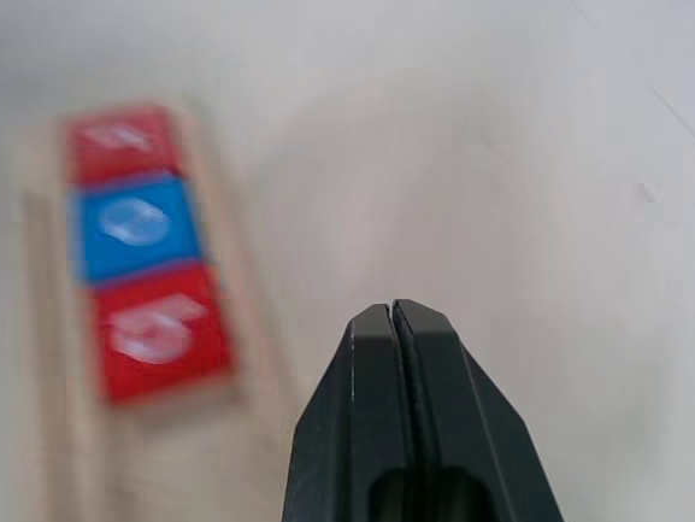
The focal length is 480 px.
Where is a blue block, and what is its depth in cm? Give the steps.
Pixel: (135, 228)
Opposite edges: (75, 240), (191, 215)
Apparent span = sqrt((191 - 75)^2 + (240 - 215)^2) = 119 px
Actual span ≈ 3.3 cm
Distance from the camera = focal length * actual span / apparent span = 480 * 3.3 / 119 = 13.3 cm
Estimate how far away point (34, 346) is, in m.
0.13
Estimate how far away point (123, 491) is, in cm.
11.8
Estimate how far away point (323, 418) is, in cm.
6.4
